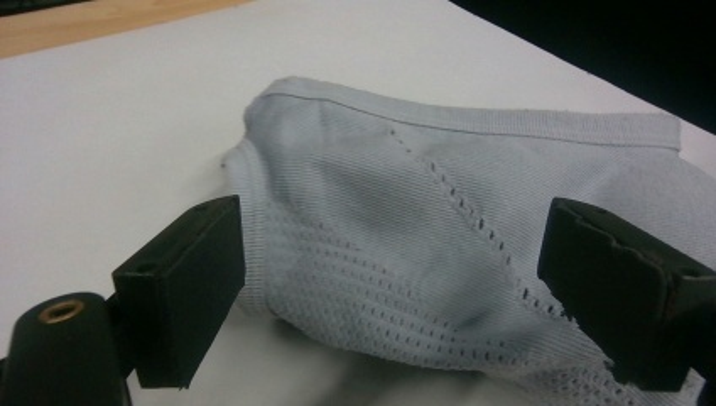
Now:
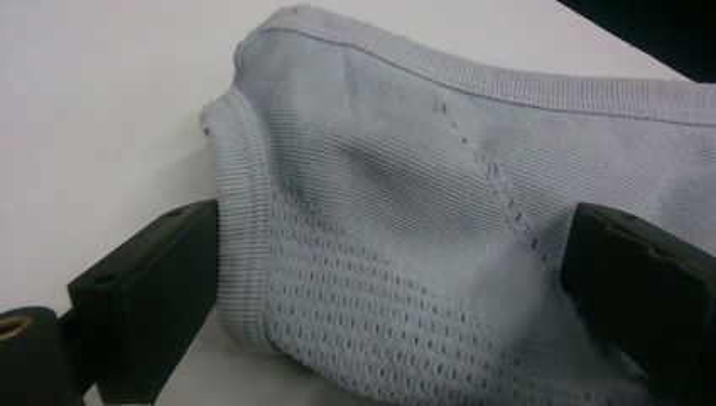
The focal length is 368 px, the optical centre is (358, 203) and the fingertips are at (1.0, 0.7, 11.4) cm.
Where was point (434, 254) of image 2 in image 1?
[397, 240]
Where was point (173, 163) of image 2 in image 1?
[200, 195]
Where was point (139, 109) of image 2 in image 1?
[173, 157]
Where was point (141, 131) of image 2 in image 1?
[175, 173]
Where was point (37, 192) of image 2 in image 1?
[99, 223]
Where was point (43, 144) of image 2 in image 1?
[101, 188]
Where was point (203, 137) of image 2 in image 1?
[223, 176]
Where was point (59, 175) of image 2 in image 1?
[115, 210]
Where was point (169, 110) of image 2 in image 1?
[197, 157]
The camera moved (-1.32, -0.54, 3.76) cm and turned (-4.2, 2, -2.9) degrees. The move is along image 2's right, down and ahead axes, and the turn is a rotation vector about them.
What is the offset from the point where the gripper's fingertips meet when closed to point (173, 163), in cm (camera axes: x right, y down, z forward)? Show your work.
Same point in image 1: (200, 195)
Lens distortion: small, but there's too little parallax to triangulate reliably
Depth by eye: about 14.0 cm
Right of the camera = (x - centre x) * depth / focal length = (173 - 358) * 14.0 / 368 = -7.0 cm
Down from the camera = (y - centre y) * depth / focal length = (163 - 203) * 14.0 / 368 = -1.5 cm
Offset = (right, down, depth) - fingertips = (-7.0, -1.5, 14.0) - (1.0, 0.7, 11.4) = (-8.0, -2.2, 2.6) cm
Would closing now pinch that exact spot? no
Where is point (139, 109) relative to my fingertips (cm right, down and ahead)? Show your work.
Same point in image 1: (173, 157)
Lens distortion: small
Without the rotation = (173, 157) rotated by (4.2, -2, 2.9) degrees = (157, 118)
Shift in x = 157 - 139 = 18 px
Pixels from centre = 157 - 358 = -201 px
Depth = (focal length * move right - pixels from centre * move ahead) / shift = (368 * (-1.32) - (-201) * 3.76) / 18 = (-485.76 - (-755.76)) / 18 = 270 / 18 = 15.0 cm
Right of the camera = (x - centre x) * depth / focal length = (139 - 358) * 15.0 / 368 = -8.9 cm
Down from the camera = (y - centre y) * depth / focal length = (109 - 203) * 15.0 / 368 = -3.8 cm
Offset = (right, down, depth) - fingertips = (-8.9, -3.8, 15.0) - (1.0, 0.7, 11.4) = (-9.9, -4.5, 3.6) cm
Would closing now pinch that exact spot? no
